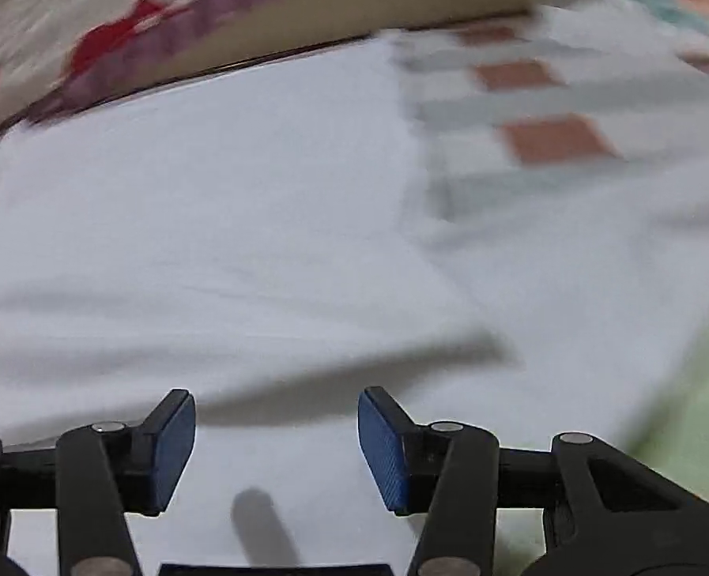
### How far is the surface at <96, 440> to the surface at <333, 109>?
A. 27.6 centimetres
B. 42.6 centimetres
B. 42.6 centimetres

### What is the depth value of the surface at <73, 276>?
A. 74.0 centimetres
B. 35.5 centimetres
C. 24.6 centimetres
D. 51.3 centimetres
B. 35.5 centimetres

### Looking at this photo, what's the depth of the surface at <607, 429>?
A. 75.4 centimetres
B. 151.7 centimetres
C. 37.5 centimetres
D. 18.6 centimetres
D. 18.6 centimetres

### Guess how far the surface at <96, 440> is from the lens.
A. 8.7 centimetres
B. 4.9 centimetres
A. 8.7 centimetres

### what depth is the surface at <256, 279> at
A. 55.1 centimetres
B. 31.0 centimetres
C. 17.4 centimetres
B. 31.0 centimetres

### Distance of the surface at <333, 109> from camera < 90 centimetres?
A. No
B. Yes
B. Yes

